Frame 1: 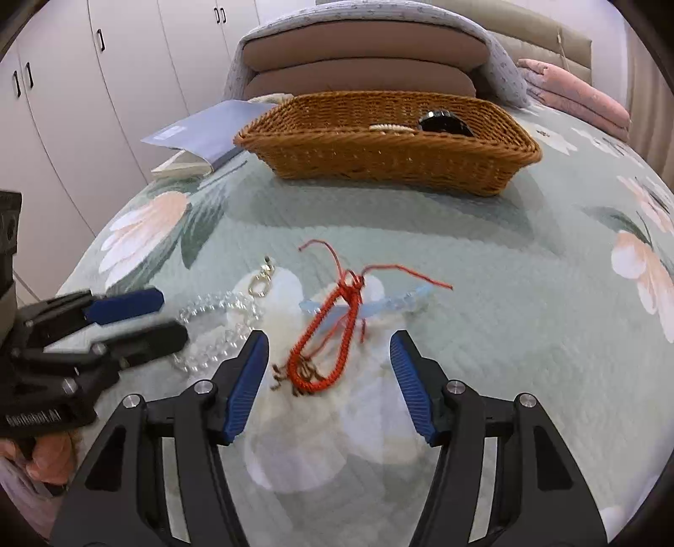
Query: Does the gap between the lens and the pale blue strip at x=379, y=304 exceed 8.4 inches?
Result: No
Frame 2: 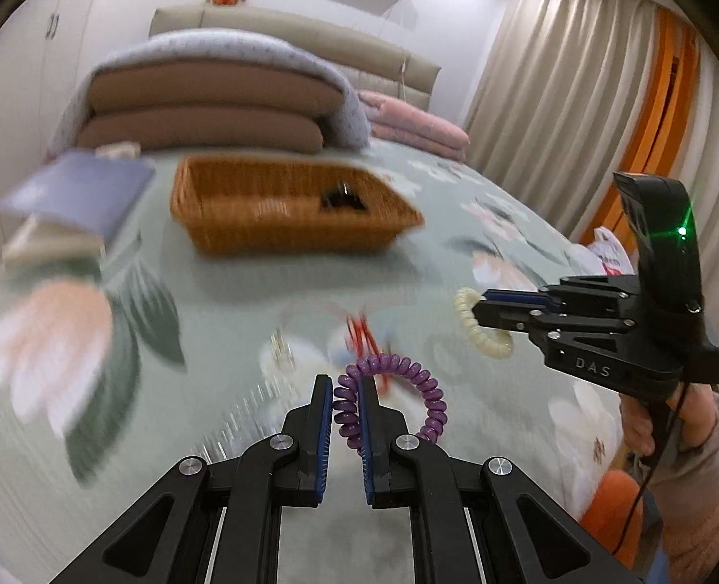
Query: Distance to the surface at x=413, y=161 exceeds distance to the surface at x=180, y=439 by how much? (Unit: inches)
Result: 35.7 inches
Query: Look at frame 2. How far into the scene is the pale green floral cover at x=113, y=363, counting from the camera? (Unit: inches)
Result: 6.2 inches
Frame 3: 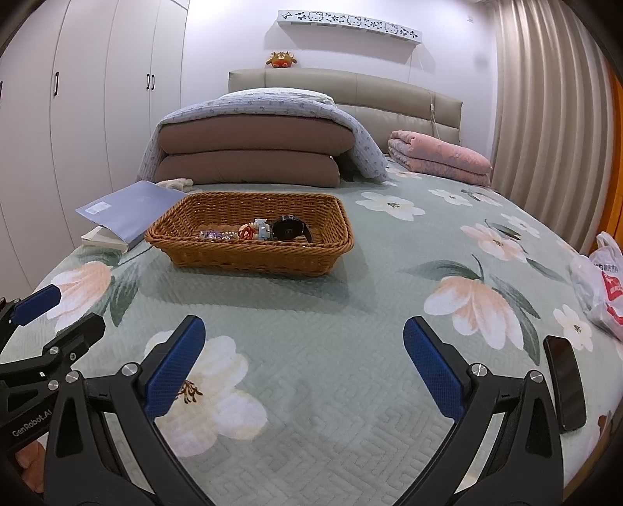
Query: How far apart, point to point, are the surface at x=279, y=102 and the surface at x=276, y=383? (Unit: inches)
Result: 28.0 inches
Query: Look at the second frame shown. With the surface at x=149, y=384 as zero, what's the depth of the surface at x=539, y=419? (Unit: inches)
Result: 3.2 inches
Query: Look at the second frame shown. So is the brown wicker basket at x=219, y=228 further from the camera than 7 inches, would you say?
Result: Yes
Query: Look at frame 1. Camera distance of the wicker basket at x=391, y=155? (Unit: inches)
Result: 7.6 inches
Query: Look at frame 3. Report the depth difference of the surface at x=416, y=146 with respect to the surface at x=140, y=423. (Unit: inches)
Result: 43.0 inches
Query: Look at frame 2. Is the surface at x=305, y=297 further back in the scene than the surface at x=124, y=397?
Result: Yes
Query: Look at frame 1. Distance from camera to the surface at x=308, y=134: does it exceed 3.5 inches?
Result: Yes
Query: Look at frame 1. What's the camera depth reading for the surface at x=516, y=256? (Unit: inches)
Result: 6.2 inches
